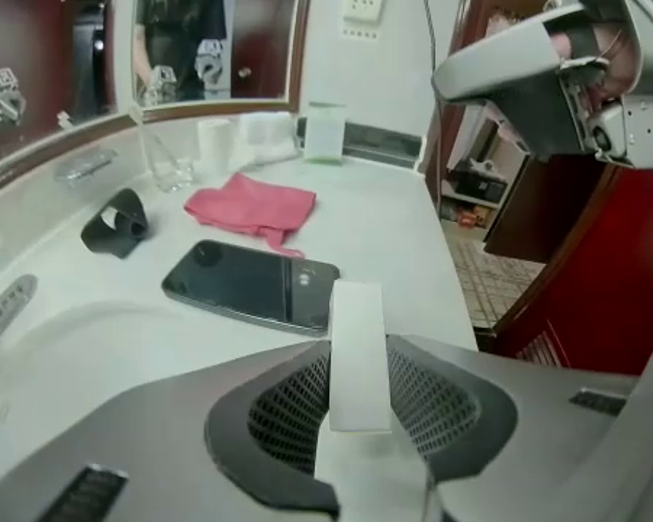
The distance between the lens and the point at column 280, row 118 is 0.457 m.
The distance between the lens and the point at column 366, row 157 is 0.540 m.
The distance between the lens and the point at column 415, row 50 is 0.333 m.
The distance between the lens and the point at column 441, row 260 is 0.272 m.
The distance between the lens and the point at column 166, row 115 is 0.342 m.
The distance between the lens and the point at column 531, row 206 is 1.228 m.
